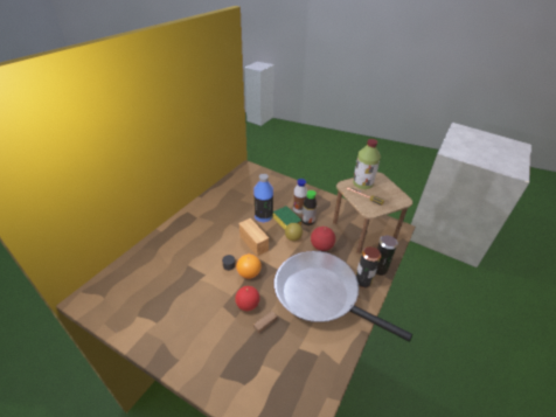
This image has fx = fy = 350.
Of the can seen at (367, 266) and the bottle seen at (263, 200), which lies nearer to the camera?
Should be the can.
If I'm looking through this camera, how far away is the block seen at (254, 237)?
Maybe 109.6 centimetres.
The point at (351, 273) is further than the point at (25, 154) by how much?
By about 25.3 centimetres.
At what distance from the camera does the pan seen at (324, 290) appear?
That's 102.0 centimetres.
